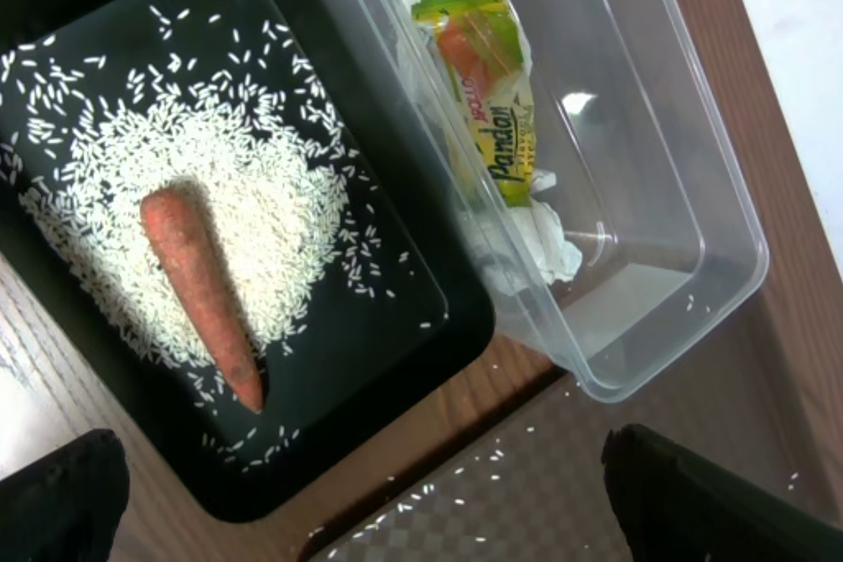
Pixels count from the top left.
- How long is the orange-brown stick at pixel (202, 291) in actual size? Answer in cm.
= 12.0
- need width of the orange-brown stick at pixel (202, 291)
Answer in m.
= 0.023
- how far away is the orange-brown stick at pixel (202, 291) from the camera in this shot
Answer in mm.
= 268
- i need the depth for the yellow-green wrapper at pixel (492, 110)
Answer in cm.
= 28.8
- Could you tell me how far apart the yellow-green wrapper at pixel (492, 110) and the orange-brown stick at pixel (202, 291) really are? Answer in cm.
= 17.9
